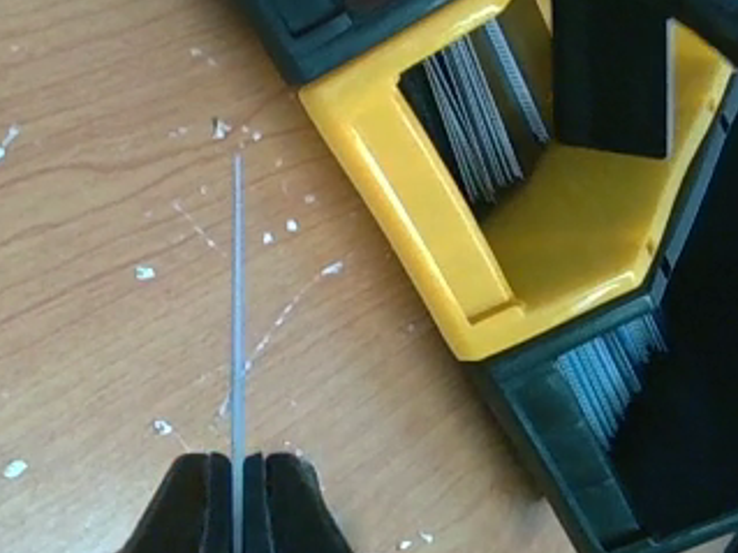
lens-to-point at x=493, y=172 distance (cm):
37.8
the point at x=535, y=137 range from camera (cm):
40.2
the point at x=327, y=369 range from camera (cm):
32.6
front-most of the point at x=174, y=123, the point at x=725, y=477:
point at x=174, y=123
